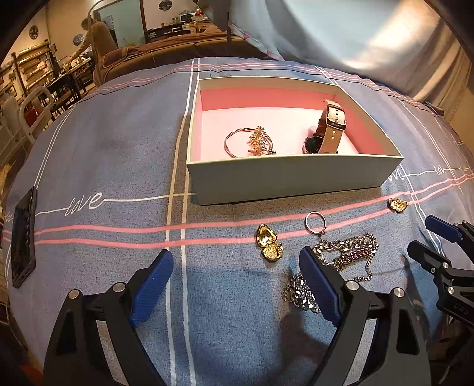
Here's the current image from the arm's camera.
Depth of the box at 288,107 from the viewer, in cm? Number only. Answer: 22.9
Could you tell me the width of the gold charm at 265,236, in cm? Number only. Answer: 1.4
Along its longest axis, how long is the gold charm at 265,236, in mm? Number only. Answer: 29
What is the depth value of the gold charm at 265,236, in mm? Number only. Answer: 133
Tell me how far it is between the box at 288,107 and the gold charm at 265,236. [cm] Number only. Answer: 19.2
